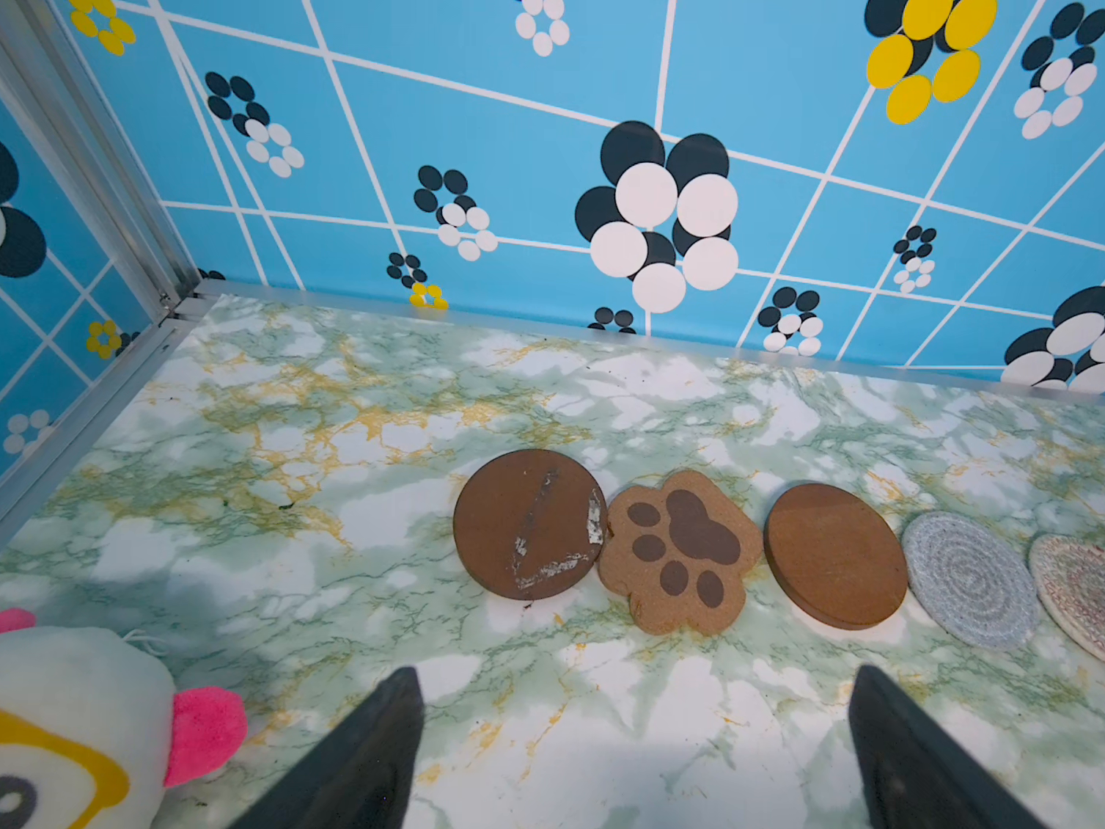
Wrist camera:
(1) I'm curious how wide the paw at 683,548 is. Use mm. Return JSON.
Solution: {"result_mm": 119}
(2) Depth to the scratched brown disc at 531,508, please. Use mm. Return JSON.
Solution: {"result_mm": 371}
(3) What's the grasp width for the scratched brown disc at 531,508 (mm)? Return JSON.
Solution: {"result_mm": 111}
